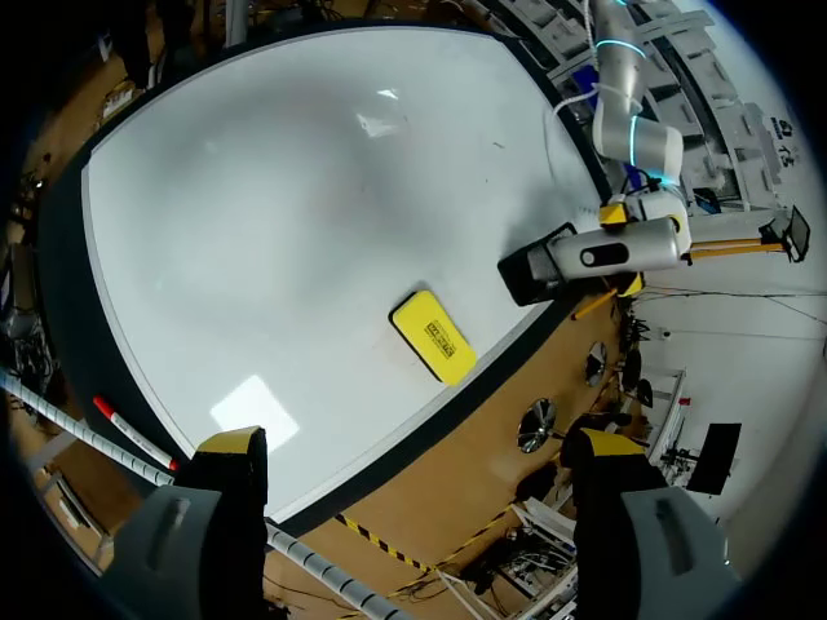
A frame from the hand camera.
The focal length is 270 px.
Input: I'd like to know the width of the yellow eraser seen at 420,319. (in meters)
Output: My estimate is 0.053 m.
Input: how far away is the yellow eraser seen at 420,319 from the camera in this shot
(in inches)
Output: It's 11.2 in away.
